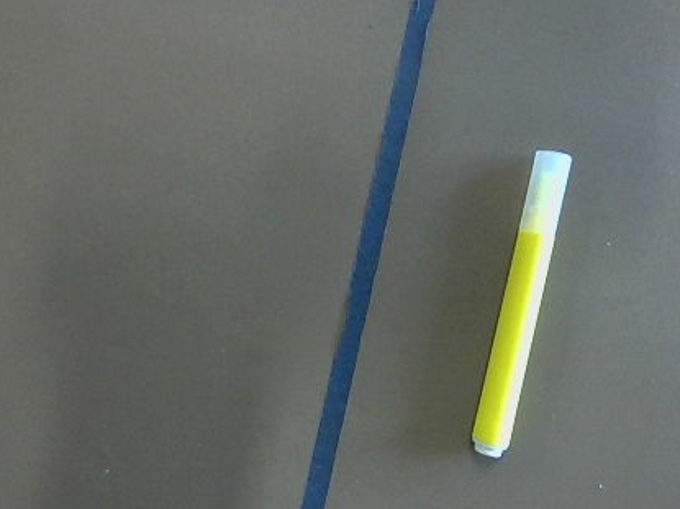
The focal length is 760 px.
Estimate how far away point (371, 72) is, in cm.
33.5
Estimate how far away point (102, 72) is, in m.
0.339
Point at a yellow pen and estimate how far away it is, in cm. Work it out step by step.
Location: (521, 308)
Edges: (486, 456), (554, 151)
Size in pixels = sqrt((554 - 486)^2 + (456 - 151)^2) = 312 px
Physical size: about 13.3 cm
Distance from the camera = focal length * physical size / size in pixels = 760 * 13.3 / 312 = 32.4 cm
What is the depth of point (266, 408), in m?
0.337
